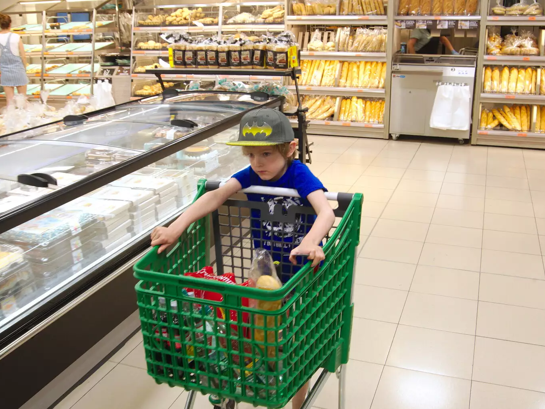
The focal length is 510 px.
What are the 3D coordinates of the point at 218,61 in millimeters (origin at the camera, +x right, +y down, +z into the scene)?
(-450, -1190, 4278)

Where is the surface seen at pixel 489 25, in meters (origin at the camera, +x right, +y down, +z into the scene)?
(2.71, -2.23, 6.36)

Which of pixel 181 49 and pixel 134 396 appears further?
pixel 181 49

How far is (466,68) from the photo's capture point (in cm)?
626

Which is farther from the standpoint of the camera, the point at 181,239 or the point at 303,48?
the point at 303,48

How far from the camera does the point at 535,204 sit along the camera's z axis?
14.6 feet

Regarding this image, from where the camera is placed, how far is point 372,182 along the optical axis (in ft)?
16.8

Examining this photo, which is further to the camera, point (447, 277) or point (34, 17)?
point (34, 17)

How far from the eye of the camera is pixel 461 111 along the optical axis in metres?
6.29

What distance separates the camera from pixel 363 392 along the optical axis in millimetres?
2242

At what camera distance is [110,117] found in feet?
11.0

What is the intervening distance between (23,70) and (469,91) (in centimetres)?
625

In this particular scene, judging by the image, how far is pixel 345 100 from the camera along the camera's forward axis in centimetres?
726

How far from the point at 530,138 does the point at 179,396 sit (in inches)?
222

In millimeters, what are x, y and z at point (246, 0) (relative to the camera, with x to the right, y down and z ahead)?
(-436, -3465, 8743)

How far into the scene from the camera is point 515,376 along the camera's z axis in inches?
90.8

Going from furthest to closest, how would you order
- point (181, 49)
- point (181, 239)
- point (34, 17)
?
point (34, 17)
point (181, 49)
point (181, 239)

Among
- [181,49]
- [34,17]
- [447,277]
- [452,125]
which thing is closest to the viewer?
[447,277]

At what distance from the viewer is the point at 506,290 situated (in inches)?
120

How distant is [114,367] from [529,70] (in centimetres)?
607

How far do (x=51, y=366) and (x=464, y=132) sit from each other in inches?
226

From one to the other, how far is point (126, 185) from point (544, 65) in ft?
17.5

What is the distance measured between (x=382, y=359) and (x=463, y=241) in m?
1.62
